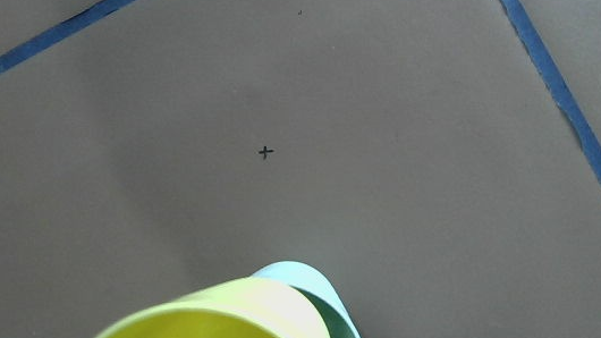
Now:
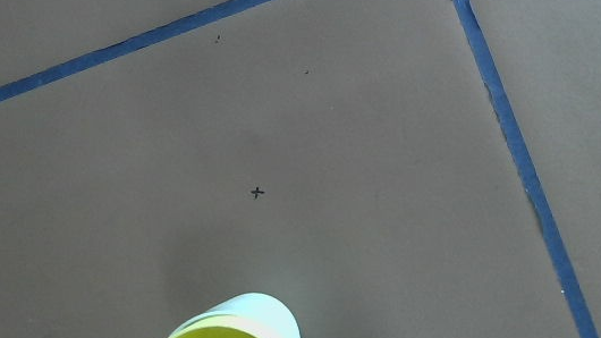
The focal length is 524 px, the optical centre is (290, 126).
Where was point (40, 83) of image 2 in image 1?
[2, 69]
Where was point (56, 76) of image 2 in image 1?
[19, 59]
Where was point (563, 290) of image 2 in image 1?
out of view
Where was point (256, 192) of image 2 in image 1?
[265, 151]
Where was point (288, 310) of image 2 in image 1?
[320, 273]
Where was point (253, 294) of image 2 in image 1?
[278, 263]
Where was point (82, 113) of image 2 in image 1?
[55, 96]
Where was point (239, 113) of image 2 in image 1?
[233, 69]
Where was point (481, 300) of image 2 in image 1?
[526, 229]
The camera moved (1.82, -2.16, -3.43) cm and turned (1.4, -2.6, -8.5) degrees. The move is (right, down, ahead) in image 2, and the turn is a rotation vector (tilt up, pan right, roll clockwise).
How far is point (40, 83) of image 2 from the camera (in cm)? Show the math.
In image 1: (2, 69)
Lens distortion: small
Corrected for the turn = (2, 69) rotated by (-1.4, 2.6, 8.5) degrees = (43, 44)
Parallax in y = 44 - 83 = -39 px
Pixels from centre = 44 - 126 = -82 px
Depth = (focal length * move down - pixels from centre * move ahead) / parallax = (524 * (-2.16) - (-82) * (-3.43)) / (-39) = (-1131.84 - 281.26) / (-39) = -1413.1 / (-39) = 36.2 cm
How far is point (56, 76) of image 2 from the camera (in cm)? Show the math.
In image 1: (19, 59)
Lens distortion: small
Corrected for the turn = (19, 59) rotated by (-1.4, 2.6, 8.5) degrees = (61, 37)
Parallax in y = 37 - 76 = -39 px
Pixels from centre = 37 - 126 = -89 px
Depth = (focal length * move down - pixels from centre * move ahead) / parallax = (524 * (-2.16) - (-89) * (-3.43)) / (-39) = (-1131.84 - 305.27) / (-39) = -1437.11 / (-39) = 36.8 cm
